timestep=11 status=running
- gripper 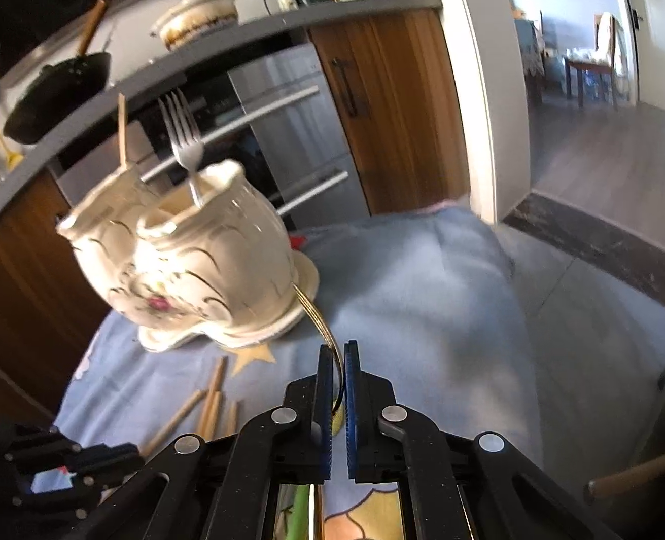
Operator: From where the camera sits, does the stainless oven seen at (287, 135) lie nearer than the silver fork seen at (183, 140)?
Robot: No
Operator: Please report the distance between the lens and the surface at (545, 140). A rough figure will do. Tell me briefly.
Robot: About 1384 mm.
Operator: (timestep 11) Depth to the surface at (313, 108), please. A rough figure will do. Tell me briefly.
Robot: Depth: 619 mm.
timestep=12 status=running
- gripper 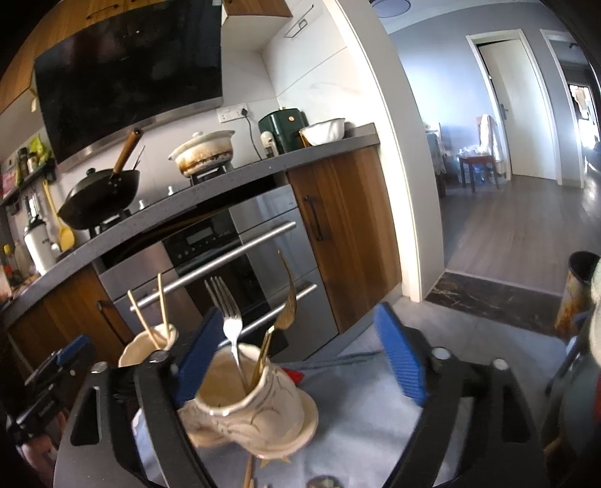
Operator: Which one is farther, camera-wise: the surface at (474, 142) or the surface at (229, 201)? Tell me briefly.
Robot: The surface at (474, 142) is the more distant one.
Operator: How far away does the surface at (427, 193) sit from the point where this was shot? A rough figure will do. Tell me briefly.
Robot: Maybe 909 mm.
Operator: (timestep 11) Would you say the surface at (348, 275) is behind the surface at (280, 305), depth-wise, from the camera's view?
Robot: Yes
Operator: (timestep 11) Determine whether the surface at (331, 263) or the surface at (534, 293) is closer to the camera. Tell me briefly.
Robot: It looks like the surface at (331, 263) is nearer.
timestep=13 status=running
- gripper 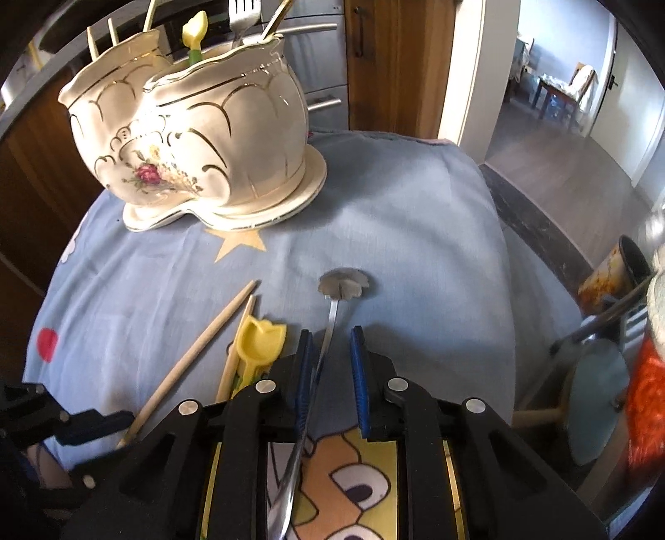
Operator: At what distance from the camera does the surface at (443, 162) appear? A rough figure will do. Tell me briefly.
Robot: About 187 mm from the camera.
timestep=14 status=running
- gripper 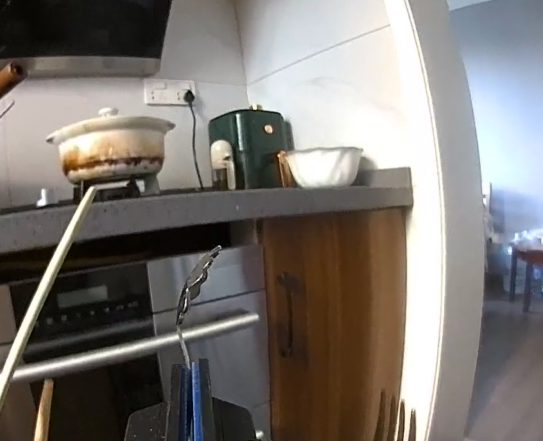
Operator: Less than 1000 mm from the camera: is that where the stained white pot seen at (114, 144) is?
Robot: Yes
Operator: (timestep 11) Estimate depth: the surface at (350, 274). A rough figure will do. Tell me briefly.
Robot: Estimated at 249 mm.
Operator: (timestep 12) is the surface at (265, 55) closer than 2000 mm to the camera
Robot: Yes
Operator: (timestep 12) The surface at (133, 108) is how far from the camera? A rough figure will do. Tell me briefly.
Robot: 691 mm from the camera.
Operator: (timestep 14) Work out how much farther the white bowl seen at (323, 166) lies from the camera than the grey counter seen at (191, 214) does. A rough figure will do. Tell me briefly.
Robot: 350 mm farther.
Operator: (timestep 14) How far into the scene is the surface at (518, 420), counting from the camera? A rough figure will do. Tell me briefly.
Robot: Looks like 1104 mm.
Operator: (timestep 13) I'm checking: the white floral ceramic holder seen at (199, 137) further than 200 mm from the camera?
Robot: No
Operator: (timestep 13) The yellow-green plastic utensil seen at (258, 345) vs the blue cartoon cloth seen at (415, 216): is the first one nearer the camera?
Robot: Yes
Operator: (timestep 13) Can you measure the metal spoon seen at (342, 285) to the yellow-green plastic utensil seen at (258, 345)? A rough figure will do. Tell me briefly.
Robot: approx 56 mm
